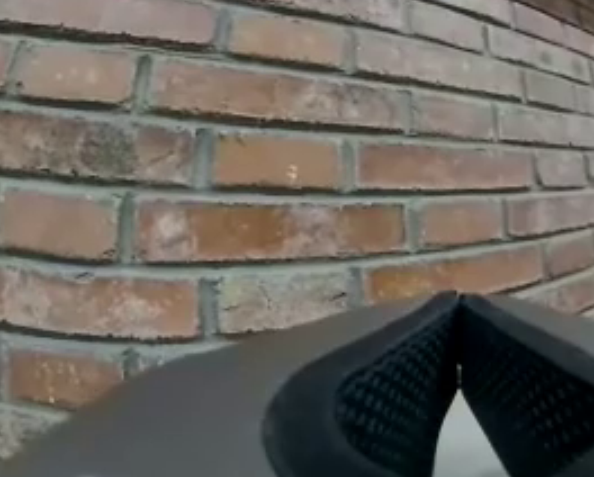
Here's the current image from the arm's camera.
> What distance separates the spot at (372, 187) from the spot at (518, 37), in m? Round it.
0.32 m
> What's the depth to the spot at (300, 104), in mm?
306 mm
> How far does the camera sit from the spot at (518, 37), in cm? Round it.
34 cm
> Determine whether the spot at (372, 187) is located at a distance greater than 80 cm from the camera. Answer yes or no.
No
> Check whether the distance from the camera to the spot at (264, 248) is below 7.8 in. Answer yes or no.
No
